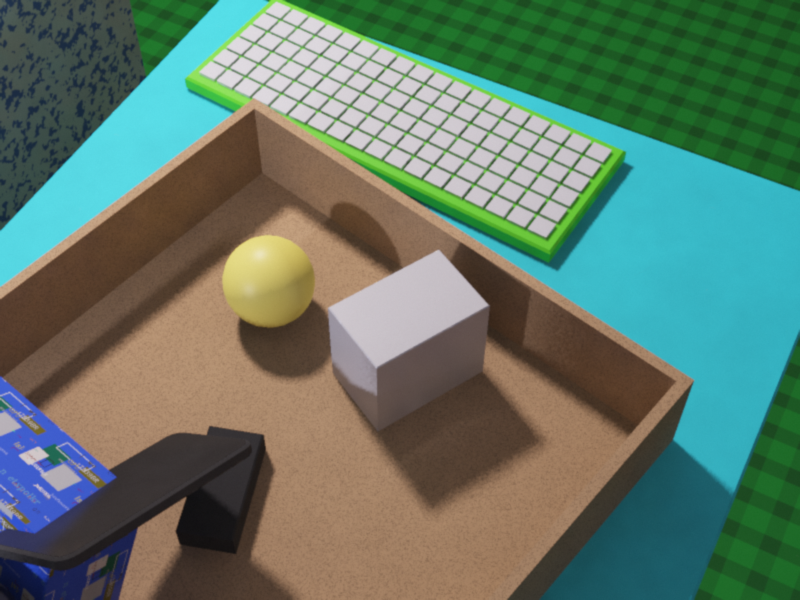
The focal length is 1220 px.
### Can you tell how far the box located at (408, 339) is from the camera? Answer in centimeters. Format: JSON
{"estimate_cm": 79.8}

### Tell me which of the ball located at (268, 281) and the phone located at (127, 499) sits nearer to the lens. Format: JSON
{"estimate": "phone"}

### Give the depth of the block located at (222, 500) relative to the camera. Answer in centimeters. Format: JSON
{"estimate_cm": 79.1}

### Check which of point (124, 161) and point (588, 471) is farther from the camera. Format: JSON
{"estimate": "point (124, 161)"}

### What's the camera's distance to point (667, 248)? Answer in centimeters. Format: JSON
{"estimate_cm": 95.3}

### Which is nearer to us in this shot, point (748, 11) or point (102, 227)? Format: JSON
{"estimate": "point (102, 227)"}

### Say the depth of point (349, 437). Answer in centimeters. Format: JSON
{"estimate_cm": 84.5}

